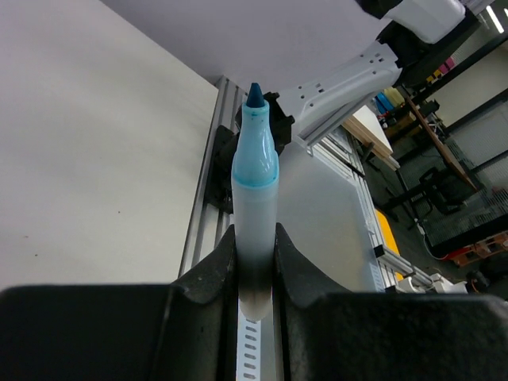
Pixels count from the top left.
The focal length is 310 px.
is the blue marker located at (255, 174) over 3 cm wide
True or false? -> False.
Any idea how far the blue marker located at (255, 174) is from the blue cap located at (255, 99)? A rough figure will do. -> Just about 2 cm.
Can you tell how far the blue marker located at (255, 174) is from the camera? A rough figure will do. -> 9 cm from the camera.
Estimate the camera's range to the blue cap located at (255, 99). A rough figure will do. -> Its depth is about 9 cm.
